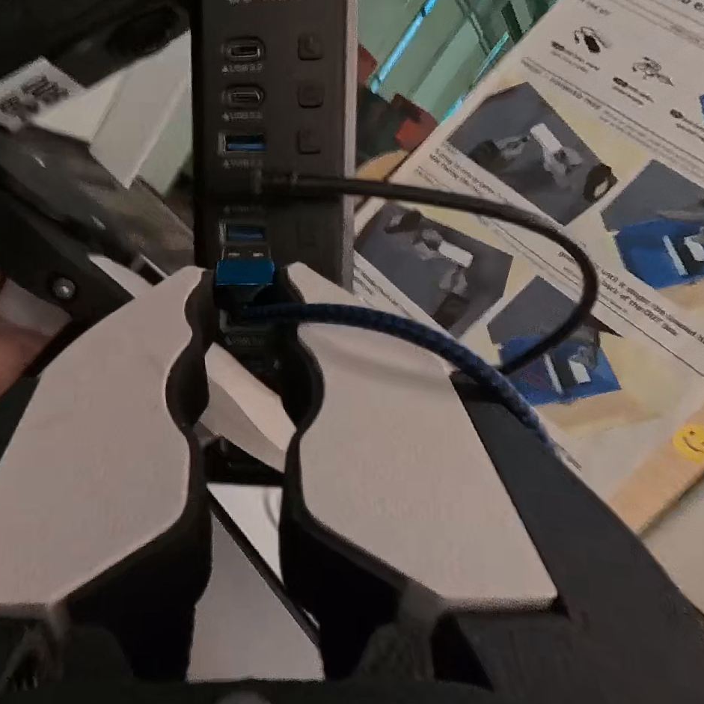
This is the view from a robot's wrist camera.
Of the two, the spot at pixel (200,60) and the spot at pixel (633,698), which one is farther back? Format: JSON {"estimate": "spot at pixel (200,60)"}
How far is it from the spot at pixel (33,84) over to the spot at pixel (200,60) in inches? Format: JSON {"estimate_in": 2.1}
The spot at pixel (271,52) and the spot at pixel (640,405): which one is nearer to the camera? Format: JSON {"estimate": "spot at pixel (271,52)"}
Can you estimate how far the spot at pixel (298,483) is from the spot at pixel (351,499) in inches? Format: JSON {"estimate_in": 0.3}
